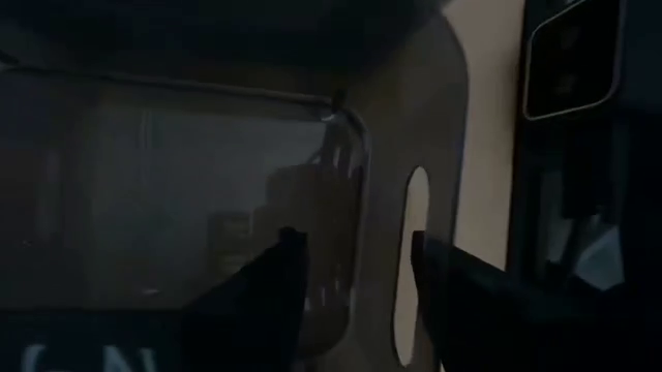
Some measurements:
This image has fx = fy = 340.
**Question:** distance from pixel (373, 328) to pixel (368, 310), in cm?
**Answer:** 0.8 cm.

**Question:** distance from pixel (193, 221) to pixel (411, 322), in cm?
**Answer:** 10.8 cm.

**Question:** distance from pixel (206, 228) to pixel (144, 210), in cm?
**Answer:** 2.7 cm.

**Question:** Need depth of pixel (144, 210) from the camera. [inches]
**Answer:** 5.6 in.

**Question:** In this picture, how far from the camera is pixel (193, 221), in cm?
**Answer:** 14.5 cm.

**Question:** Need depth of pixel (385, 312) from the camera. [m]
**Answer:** 0.153 m.

